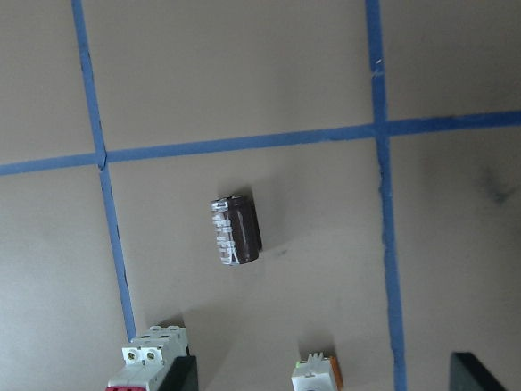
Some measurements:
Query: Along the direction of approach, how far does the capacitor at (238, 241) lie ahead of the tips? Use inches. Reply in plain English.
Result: For the fingertips to be even with the capacitor at (238, 241), the arm must advance 5.8 inches.
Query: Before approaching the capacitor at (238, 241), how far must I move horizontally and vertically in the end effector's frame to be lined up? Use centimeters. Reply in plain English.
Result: The in-plane displacement from the gripper axis to the capacitor at (238, 241) amounts to 4.9 centimeters left and 2.3 centimeters up.
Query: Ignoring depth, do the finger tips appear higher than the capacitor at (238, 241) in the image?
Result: No.
